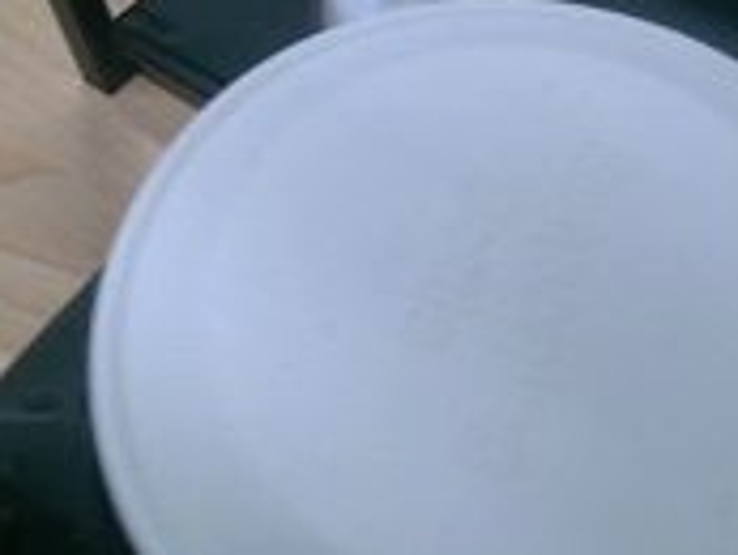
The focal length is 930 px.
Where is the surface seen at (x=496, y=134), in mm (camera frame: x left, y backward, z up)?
(-11, -78, 12)

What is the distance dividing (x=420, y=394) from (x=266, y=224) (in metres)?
0.019

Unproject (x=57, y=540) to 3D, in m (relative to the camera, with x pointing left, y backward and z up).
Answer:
(0.023, -0.072, -0.020)

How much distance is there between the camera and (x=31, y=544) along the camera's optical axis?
72mm

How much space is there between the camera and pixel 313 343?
0.071 metres

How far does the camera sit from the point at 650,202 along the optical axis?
74mm

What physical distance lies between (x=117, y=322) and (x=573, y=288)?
35 mm

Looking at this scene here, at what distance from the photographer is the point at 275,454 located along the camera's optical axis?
67mm

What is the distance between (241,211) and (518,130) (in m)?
0.024

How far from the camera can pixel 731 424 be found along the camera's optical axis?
0.217ft

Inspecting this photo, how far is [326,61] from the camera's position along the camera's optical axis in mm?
82

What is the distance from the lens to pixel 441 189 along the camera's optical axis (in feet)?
0.249

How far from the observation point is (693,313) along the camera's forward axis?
0.070m

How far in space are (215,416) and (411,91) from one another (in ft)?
0.105

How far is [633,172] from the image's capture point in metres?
0.075

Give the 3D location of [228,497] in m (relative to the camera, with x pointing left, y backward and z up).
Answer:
(0.010, -0.065, -0.015)

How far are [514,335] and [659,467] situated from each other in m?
0.014
